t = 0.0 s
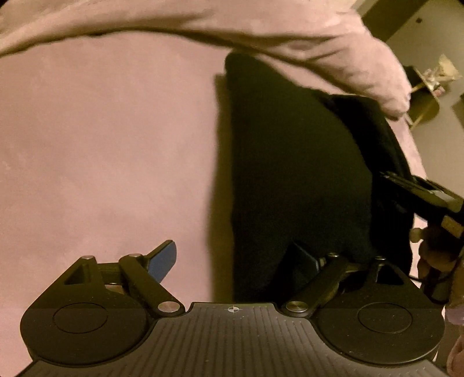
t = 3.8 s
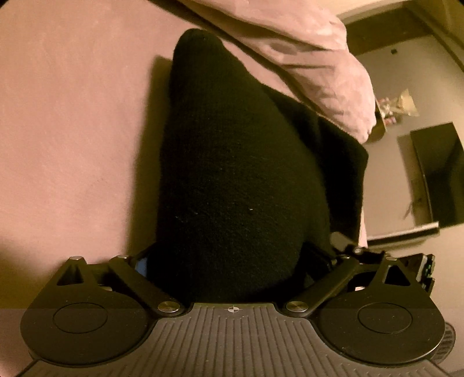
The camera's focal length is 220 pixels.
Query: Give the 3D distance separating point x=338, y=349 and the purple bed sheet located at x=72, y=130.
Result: I'd say 16cm.
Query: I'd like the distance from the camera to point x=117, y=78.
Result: About 13cm.
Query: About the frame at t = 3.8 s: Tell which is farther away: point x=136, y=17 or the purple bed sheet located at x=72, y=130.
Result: It's point x=136, y=17.
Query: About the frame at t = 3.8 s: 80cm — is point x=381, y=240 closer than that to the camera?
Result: No.
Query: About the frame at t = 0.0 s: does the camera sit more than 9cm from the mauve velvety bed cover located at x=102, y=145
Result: Yes.
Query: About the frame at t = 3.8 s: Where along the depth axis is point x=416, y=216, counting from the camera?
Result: Point x=416, y=216 sits about 137cm away.
